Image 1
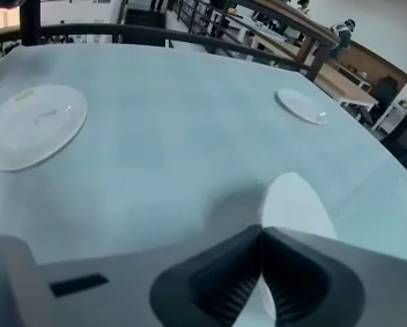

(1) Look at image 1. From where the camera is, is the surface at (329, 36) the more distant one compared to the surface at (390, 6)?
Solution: No
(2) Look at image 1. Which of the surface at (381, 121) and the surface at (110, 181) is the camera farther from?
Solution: The surface at (381, 121)
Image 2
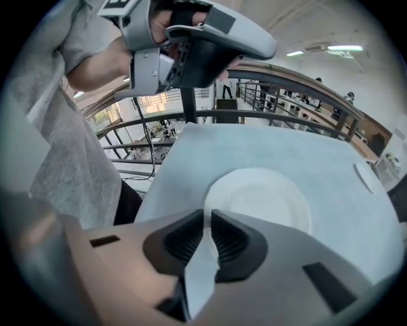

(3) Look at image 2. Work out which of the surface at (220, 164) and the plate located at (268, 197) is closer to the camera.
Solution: The plate located at (268, 197)
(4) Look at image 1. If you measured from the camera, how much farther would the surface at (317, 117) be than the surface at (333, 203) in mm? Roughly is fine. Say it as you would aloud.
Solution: One hundred sixty-three millimetres
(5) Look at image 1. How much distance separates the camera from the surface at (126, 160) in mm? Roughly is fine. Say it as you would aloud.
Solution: Two hundred three millimetres
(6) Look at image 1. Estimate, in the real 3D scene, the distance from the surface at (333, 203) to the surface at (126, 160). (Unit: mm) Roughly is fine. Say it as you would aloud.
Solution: Two hundred eighty-three millimetres
